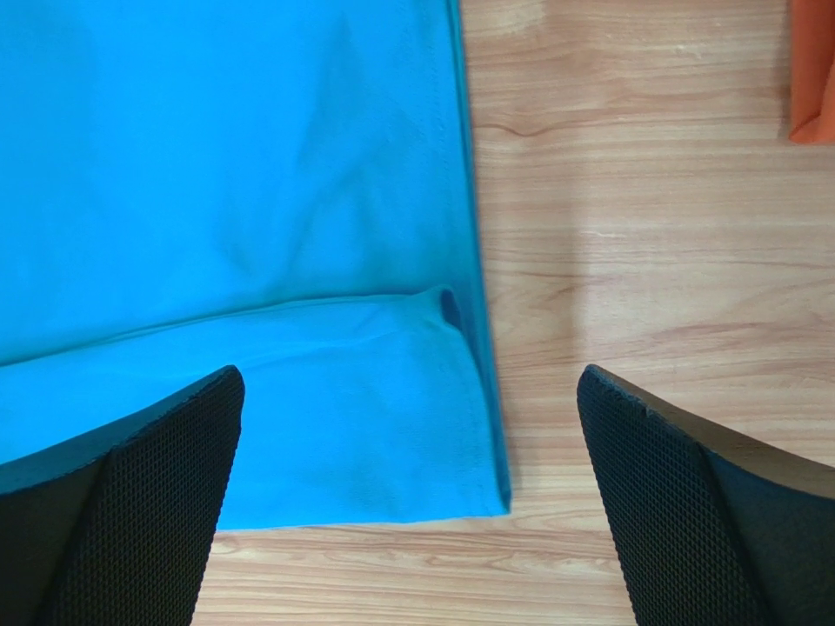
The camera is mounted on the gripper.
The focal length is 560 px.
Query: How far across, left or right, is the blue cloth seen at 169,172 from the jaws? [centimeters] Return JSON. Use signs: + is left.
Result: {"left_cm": 11.2}
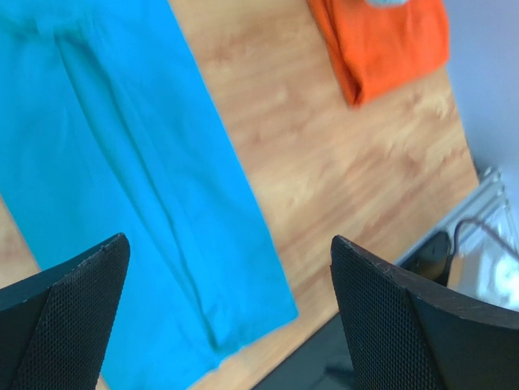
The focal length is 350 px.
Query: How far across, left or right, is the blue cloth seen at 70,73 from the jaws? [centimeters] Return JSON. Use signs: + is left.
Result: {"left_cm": 15.0}
